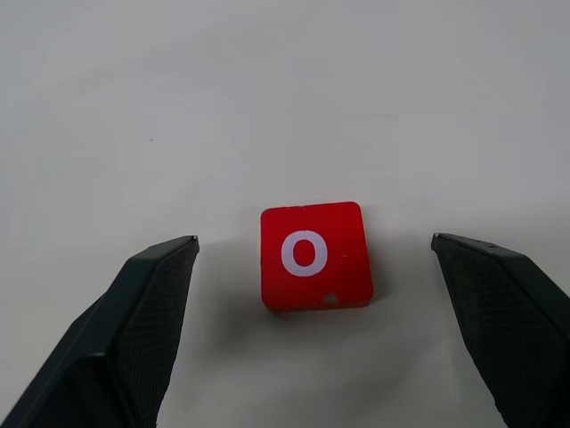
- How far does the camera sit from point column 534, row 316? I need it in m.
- 0.062 metres
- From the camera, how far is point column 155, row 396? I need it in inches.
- 2.8 inches
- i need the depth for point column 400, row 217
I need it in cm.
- 11.5 centimetres
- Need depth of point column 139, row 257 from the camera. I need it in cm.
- 7.6 centimetres
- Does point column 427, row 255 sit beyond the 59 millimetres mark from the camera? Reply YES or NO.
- YES
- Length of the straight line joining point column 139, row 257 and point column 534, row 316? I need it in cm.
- 7.8 centimetres
